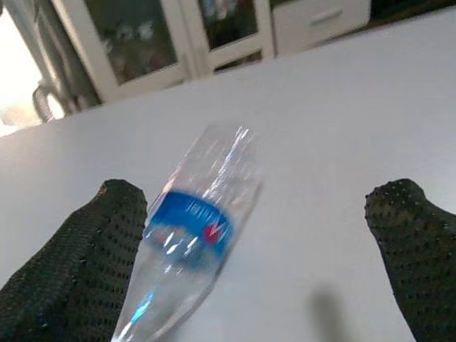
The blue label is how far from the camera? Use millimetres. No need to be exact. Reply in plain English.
Approximately 194 millimeters.
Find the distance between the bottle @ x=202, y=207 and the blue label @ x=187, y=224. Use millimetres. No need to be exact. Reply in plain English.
Somewhere around 14 millimeters.
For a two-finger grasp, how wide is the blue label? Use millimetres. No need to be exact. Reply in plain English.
Best guess: 49 millimeters.
